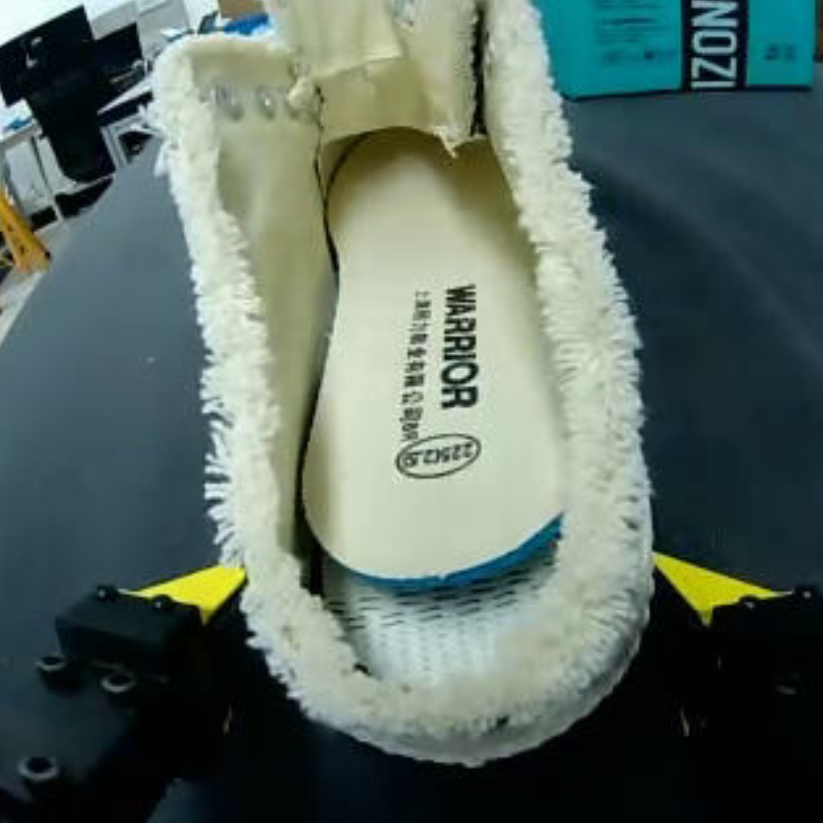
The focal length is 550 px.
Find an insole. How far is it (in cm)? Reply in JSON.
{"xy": [432, 487], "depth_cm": 9.0}
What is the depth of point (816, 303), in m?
0.16
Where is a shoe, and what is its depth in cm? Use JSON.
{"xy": [422, 395], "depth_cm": 10.4}
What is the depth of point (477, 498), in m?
0.09
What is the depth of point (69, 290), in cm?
25.5
